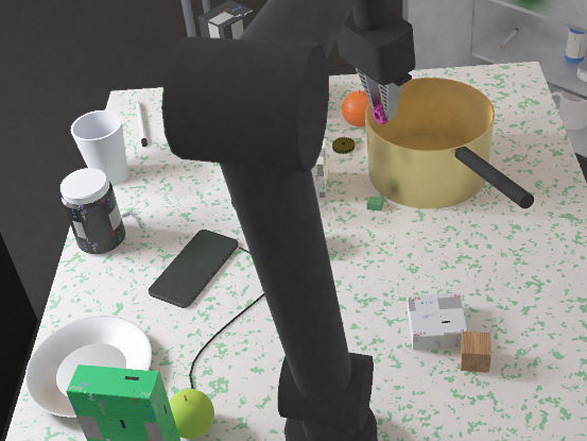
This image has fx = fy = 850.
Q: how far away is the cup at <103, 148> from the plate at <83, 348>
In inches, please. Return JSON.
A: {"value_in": 14.1}
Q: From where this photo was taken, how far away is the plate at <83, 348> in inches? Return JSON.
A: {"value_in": 46.1}
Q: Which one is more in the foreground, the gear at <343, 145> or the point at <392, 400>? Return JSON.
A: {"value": "point at <392, 400>"}
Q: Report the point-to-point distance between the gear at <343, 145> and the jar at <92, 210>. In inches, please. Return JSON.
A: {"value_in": 17.7}
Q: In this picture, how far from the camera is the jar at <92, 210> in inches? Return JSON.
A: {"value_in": 49.3}
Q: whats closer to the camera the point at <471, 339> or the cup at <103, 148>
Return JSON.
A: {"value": "point at <471, 339>"}
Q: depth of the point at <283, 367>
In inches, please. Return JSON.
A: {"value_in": 36.6}
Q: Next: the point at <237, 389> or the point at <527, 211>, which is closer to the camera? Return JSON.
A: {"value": "point at <237, 389>"}
